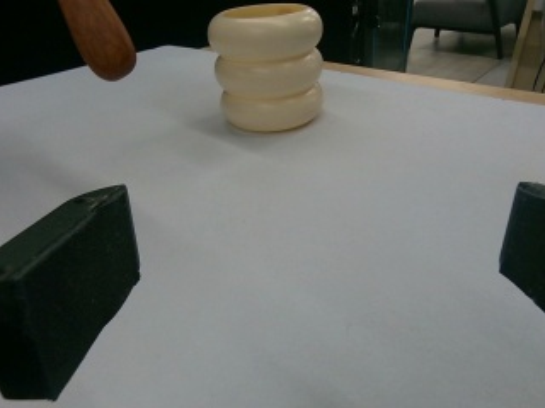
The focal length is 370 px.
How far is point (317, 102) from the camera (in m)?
0.355
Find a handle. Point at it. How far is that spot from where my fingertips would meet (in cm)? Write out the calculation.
Where the fingertips would meet: pixel (321, 225), depth ≈ 11.2 cm
Handle: pixel (97, 31), depth ≈ 20.8 cm
Forward = object depth − fingertip depth = 20.8 − 11.2 = 9.6 cm
Right of the fingertips ≈ -11.9 cm
Down from the fingertips ≈ -10.4 cm
Straight-line distance = √(forward² + right² + down²) = √(9.6² + (-11.9)² + (-10.4)²) = 18.5 cm
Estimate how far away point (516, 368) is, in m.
0.148
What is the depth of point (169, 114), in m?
0.409
